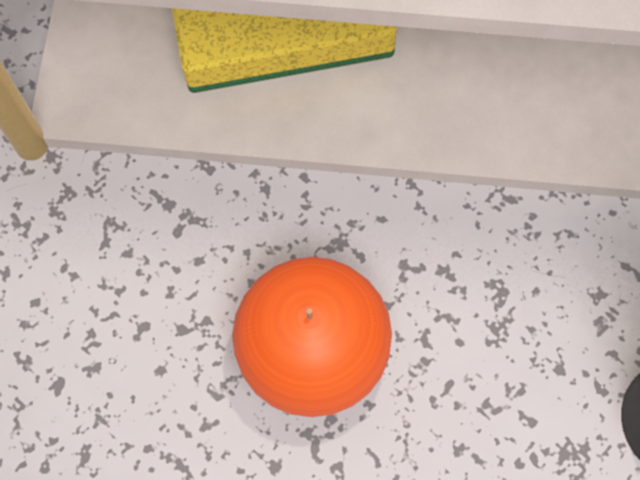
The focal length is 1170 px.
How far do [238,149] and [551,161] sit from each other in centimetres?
16.1

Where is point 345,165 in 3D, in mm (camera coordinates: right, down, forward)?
(13, -38, 604)

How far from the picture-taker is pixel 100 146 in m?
0.61

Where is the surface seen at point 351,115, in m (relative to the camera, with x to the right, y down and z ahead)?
(0.016, -0.065, 0.612)

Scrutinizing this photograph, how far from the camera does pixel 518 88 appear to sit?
61.5 cm

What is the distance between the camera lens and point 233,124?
612 mm

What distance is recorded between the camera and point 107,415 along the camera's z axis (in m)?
0.57

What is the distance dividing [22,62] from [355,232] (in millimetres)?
206

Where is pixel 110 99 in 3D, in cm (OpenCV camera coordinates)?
(-11.0, -7.4, 61.8)

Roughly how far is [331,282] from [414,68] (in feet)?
0.49

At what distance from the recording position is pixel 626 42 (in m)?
0.46

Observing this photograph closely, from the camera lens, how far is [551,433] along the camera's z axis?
567 mm

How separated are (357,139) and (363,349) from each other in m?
0.13

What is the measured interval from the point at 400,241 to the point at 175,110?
0.14 meters

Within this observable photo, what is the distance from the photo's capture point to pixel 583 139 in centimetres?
60.4

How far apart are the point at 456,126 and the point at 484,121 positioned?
0.049 feet

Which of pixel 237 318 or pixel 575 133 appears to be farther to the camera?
pixel 575 133

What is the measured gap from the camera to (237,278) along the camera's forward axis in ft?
1.96

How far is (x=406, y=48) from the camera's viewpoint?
2.047 feet

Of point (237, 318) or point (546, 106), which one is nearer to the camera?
point (237, 318)

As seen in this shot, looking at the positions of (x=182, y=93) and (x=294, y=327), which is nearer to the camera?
(x=294, y=327)
